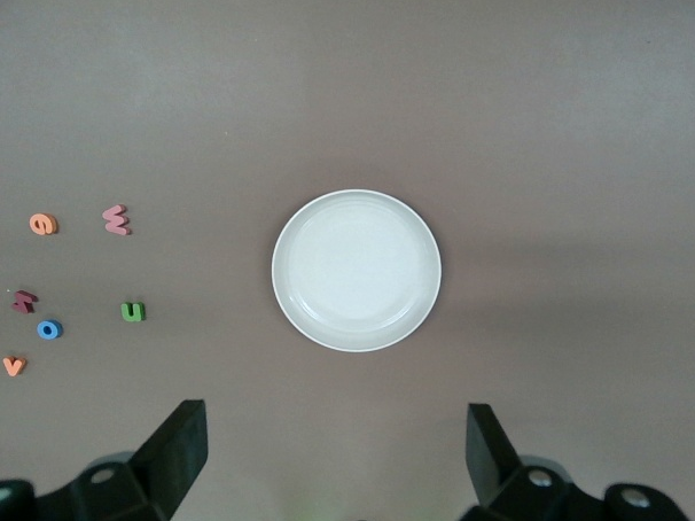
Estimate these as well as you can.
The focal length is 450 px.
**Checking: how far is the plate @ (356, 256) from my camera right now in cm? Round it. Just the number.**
53

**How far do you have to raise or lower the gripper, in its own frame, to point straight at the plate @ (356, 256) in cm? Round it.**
up by 1

